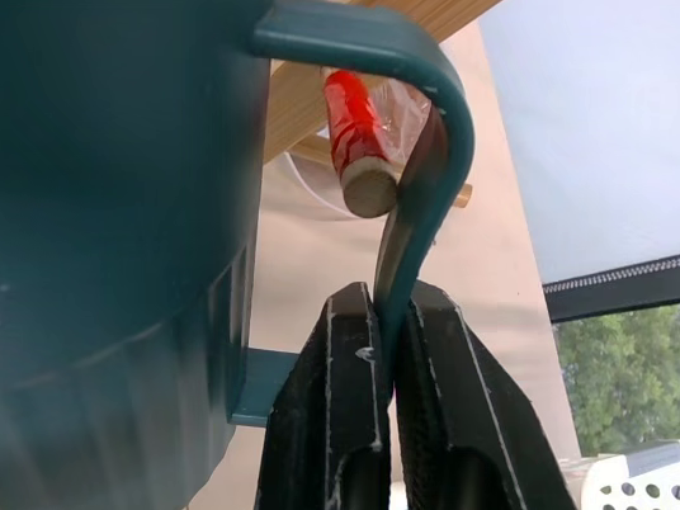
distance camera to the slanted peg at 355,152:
81mm
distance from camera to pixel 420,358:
71mm
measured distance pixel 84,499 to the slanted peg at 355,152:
78mm
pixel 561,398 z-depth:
481mm
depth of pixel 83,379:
67mm
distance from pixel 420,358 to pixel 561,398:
472mm
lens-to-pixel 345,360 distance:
69mm
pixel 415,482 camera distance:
70mm
